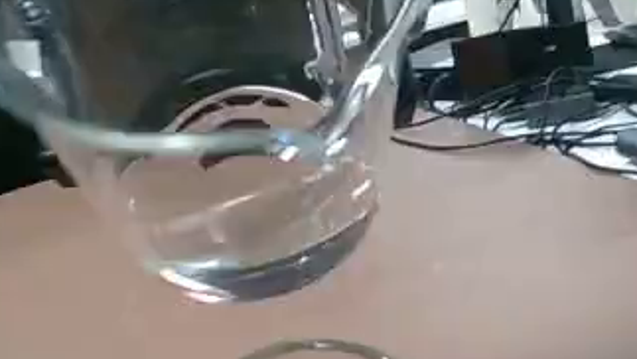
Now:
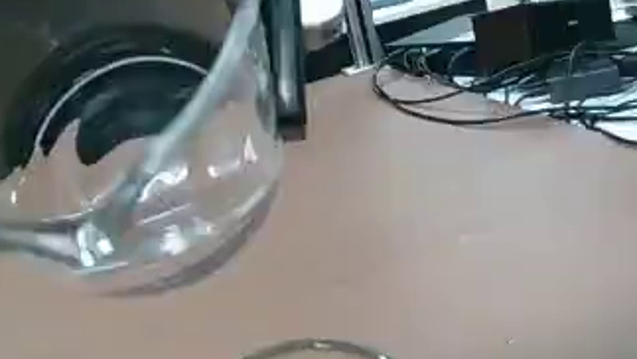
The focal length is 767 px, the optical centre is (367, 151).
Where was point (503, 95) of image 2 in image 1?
[482, 120]
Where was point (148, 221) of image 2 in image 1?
moved
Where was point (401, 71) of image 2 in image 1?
hidden
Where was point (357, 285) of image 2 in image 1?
[331, 311]
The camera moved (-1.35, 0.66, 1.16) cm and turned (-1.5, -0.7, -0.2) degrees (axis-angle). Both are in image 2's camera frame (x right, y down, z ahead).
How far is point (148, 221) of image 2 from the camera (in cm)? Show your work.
In image 1: it moved, so can't triangulate
Depth by eye ≈ 17.0 cm
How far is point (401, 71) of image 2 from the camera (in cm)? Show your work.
In image 1: hidden, so can't triangulate
Depth by eye ≈ 124.9 cm
